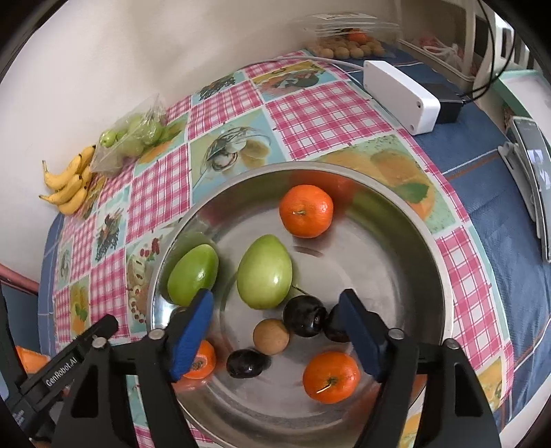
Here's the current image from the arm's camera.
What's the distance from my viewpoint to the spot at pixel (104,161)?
277 mm
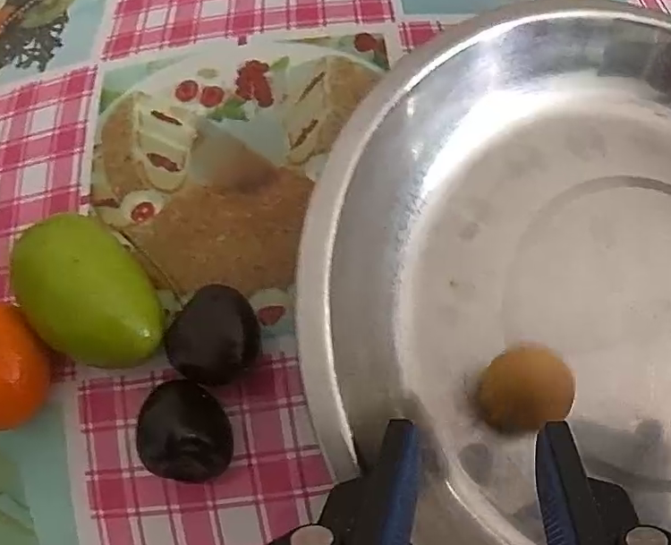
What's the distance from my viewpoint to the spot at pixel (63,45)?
211 mm
